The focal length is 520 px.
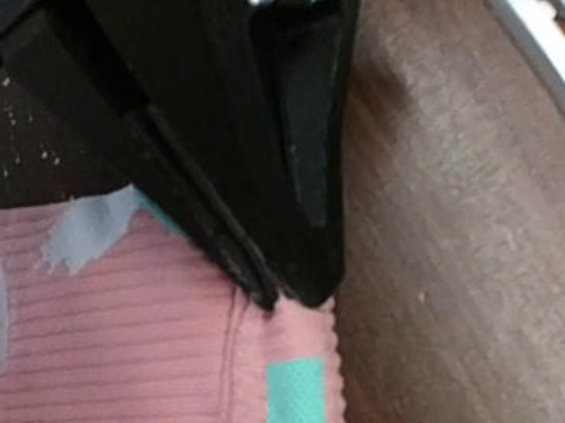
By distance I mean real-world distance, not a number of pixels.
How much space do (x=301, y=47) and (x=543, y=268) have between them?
79 mm

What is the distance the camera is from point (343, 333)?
124mm

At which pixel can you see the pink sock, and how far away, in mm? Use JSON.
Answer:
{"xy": [78, 388], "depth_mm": 128}

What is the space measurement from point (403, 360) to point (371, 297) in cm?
1.7

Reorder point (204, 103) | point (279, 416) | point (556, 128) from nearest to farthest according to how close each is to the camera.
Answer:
point (204, 103)
point (279, 416)
point (556, 128)

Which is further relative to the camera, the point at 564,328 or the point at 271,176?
the point at 564,328

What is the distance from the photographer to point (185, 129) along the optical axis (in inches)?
3.25

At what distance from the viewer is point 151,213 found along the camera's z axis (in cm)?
13.5

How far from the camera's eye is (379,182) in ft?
0.44

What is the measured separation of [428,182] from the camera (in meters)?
0.13

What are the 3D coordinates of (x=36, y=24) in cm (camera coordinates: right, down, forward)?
(-4.2, -3.1, 7.9)

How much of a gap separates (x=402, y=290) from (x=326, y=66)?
0.185 feet

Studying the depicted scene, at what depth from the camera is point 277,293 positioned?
111 millimetres

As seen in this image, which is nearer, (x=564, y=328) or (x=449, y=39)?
(x=564, y=328)

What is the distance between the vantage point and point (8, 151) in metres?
0.16

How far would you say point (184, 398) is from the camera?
0.12m

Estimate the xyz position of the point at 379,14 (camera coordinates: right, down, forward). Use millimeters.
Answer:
(28, -59, 148)

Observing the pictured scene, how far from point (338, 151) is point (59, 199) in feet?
0.30
